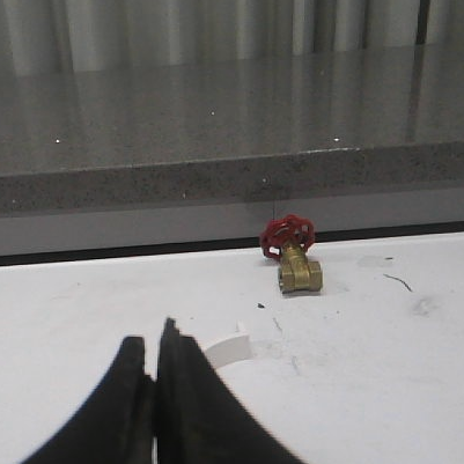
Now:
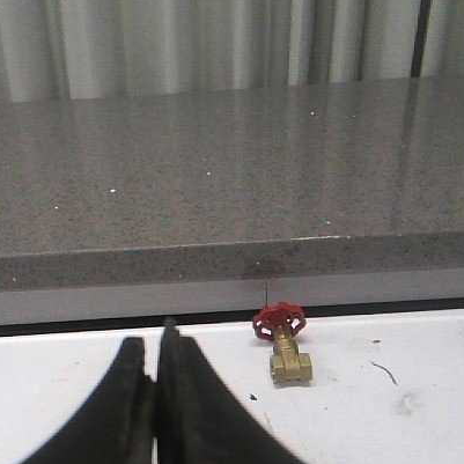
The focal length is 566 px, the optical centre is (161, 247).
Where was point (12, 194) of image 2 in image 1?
[12, 134]
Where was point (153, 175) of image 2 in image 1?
[156, 117]
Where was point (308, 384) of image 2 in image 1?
[318, 293]
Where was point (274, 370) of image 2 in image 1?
[283, 280]
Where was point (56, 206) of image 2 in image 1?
[57, 140]
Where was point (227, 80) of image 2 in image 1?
[231, 53]
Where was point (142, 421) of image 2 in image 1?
on the gripper
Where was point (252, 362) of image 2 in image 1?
[260, 278]
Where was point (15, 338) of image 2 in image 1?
[15, 266]
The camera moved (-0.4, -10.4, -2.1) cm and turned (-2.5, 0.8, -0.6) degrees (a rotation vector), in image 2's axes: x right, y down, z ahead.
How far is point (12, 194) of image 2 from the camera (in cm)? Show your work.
In image 1: (12, 134)
Lens distortion: small
With the camera's turn undone = (12, 134) rotated by (2.5, -0.8, 0.6) degrees = (3, 106)
Shift in y = 106 - 194 = -88 px
Pixels from centre = 106 - 247 = -141 px
Depth = (focal length * move down - pixels from centre * move ahead) / shift = (566 * (-10.4) - (-141) * (-2.1)) / (-88) = (-5886.4 - 296.1) / (-88) = -6182.5 / (-88) = 70.3 cm
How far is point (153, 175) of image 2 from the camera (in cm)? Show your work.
In image 1: (156, 117)
Lens distortion: small
With the camera's turn undone = (156, 117) rotated by (2.5, -0.8, 0.6) degrees = (150, 91)
Shift in y = 91 - 175 = -84 px
Pixels from centre = 91 - 247 = -156 px
Depth = (focal length * move down - pixels from centre * move ahead) / shift = (566 * (-10.4) - (-156) * (-2.1)) / (-84) = (-5886.4 - 327.6) / (-84) = -6214 / (-84) = 74.0 cm
